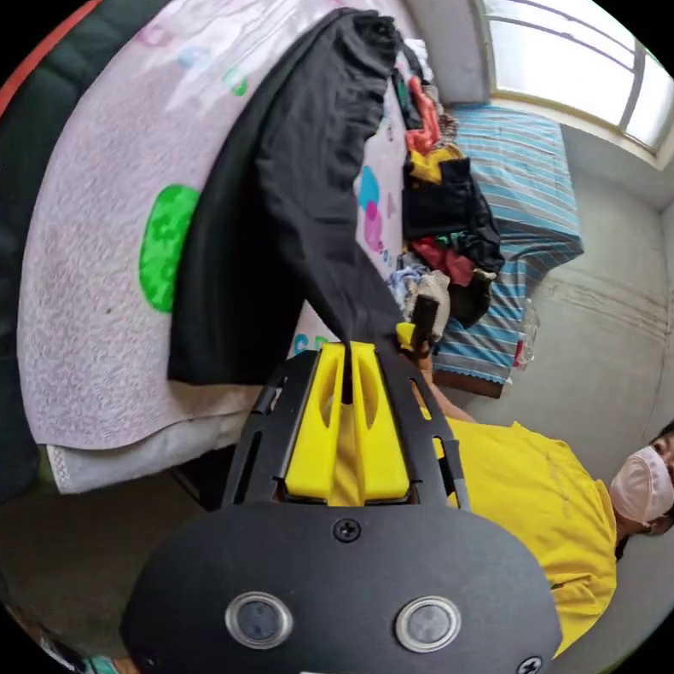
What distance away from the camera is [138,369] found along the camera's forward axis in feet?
0.57

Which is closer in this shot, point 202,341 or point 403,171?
point 202,341

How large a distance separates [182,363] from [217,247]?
0.416 ft

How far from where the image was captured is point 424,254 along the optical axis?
104.5 cm

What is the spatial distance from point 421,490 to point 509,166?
7.178ft

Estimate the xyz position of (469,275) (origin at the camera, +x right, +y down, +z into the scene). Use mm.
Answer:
(646, -309, 1060)

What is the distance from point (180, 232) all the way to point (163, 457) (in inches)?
9.51

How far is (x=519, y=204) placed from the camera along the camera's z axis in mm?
1234

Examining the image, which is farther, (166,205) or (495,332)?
(495,332)

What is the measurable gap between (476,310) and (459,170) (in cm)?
78.0

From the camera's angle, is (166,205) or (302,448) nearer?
(302,448)

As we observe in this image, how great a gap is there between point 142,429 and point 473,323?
1.57 metres

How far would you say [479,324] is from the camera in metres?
1.42

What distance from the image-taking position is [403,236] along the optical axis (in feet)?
3.19

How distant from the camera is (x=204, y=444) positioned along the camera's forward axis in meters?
0.27

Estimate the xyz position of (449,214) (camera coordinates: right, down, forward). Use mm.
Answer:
(502, -557, 947)

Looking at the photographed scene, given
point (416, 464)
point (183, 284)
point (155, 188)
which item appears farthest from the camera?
point (183, 284)

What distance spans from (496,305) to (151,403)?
1.73m

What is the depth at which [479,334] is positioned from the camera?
141.4 cm

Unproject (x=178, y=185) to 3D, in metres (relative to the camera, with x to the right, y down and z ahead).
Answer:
(-0.151, -0.147, 0.176)

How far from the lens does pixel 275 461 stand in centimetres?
6.6

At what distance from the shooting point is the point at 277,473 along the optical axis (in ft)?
0.20

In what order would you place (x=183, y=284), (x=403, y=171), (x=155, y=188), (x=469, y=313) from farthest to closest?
(x=469, y=313), (x=403, y=171), (x=183, y=284), (x=155, y=188)
